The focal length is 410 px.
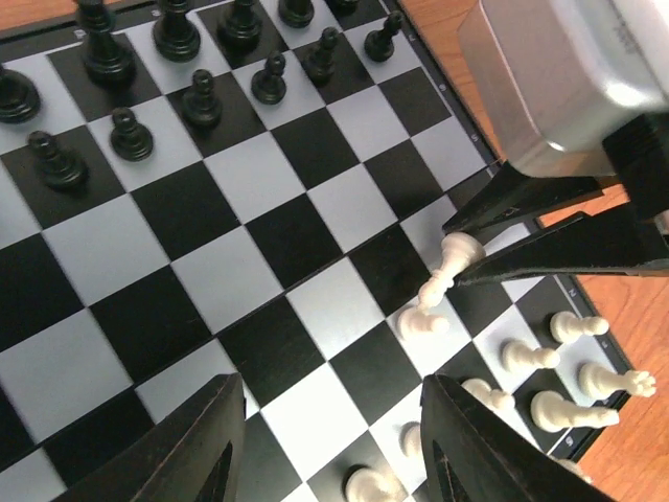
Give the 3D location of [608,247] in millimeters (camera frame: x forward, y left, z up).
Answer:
(117, -81, 2)

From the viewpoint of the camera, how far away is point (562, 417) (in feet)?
0.58

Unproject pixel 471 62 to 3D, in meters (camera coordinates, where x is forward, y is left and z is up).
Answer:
(0.088, -0.031, 0.042)

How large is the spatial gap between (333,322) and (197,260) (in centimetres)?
6.0

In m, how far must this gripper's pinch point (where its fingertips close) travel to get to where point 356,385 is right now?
0.07

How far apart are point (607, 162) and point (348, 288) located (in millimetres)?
111

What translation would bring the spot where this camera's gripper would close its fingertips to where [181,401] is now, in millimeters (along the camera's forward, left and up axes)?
(50, 54, -18)

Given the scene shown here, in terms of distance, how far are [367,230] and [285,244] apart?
3.8 cm

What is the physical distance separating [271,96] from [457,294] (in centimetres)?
12.2

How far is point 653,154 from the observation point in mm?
64

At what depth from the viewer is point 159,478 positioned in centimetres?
5.6

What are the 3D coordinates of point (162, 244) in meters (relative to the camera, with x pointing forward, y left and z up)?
(0.155, 0.064, 0.003)

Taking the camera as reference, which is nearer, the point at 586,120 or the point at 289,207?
the point at 586,120

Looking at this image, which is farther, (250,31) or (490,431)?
(250,31)

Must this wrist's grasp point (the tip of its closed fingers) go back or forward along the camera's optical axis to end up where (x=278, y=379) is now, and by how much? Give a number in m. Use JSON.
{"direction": "forward", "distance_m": 0.062}

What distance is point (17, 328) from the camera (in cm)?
13.5

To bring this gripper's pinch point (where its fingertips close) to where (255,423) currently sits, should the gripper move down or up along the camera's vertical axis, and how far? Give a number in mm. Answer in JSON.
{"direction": "down", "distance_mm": 29}

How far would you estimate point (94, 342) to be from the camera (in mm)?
141

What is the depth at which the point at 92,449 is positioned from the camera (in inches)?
5.27

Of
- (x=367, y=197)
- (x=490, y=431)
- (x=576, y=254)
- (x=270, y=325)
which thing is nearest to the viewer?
(x=490, y=431)

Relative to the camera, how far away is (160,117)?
0.541ft

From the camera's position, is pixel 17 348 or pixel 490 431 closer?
pixel 490 431

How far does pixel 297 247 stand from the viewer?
6.73 inches

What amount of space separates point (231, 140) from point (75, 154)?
0.06 meters

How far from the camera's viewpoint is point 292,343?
16.1 centimetres

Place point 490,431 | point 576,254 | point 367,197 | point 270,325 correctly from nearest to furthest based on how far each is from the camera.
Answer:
1. point 490,431
2. point 576,254
3. point 270,325
4. point 367,197

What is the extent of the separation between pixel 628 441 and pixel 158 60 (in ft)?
1.00
